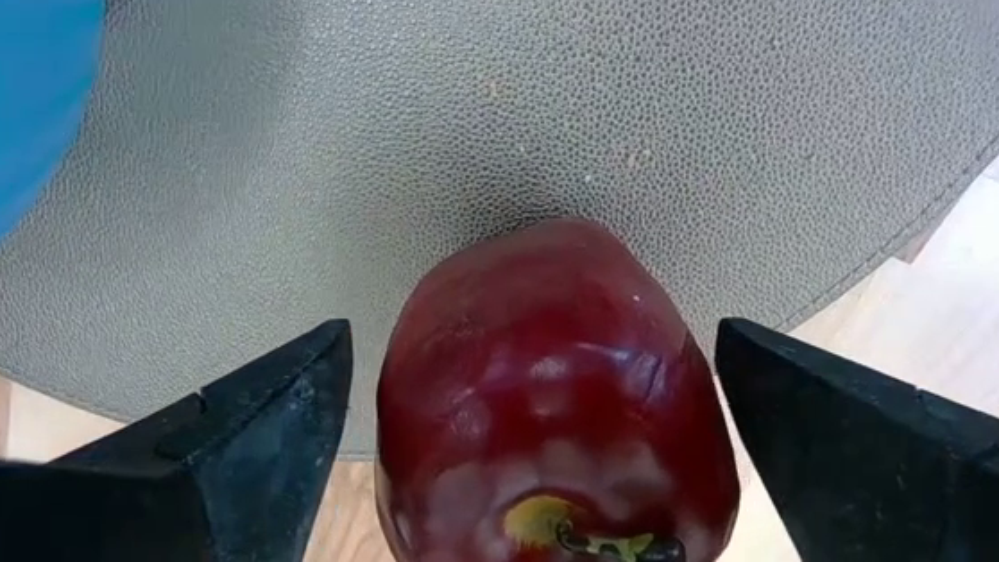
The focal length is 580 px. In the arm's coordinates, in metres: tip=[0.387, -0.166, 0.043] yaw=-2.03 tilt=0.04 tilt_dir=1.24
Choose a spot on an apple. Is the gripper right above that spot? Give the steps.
Apple: pixel (554, 387)
Spot straight below the gripper: (536, 345)
Error right in the picture ≈ 0.001 m
Error up in the picture ≈ 0.008 m, after correcting for the viewing angle (in raw pixels, the point is below the landing spot)
Picture right, in the arm's axes = (cos(yaw), sin(yaw)) = (cos(-2.03), sin(-2.03)) = (-0.443, -0.896)
Picture up, in the arm's axes = (-sin(yaw), cos(yaw)) = (0.896, -0.443)
Move = error right × picture right + error up × picture up = 0.001 × (-0.443, -0.896) + 0.008 × (0.896, -0.443) = (0.007, -0.004) m
New position = tip + move = (0.387, -0.166) + (0.007, -0.004) = (0.394, -0.170) m
Distance to move = √(0.007² + (-0.004)²) = 0.008 m
Lined up (within 0.02 m)? 0.008 < 0.02, so yes
